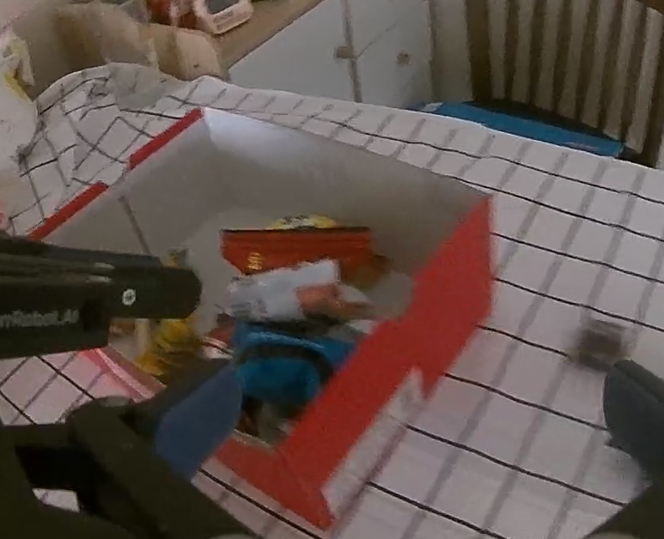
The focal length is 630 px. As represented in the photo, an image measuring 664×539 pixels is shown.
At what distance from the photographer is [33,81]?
2.645 feet

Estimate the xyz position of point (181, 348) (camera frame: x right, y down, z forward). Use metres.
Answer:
(-0.104, 0.054, 0.429)

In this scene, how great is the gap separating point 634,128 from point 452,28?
0.415 metres

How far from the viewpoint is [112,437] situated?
0.084m

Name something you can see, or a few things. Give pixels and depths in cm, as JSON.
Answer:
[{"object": "white sideboard", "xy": [352, 13], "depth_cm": 96.2}]

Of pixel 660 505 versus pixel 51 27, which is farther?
pixel 51 27

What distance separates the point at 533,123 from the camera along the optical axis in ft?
3.635

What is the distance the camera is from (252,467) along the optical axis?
33.4 cm

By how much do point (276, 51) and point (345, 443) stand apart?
2.089 feet

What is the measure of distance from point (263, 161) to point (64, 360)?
0.229 meters

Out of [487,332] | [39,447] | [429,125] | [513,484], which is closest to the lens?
[39,447]

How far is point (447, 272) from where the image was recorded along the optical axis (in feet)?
1.193

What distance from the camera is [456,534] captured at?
336mm

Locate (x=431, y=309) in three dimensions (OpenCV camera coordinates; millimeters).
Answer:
(56, 23, 361)

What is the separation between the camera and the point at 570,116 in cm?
113.2

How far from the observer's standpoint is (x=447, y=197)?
40.1cm

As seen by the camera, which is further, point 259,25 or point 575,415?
point 259,25

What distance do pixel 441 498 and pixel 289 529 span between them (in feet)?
0.299
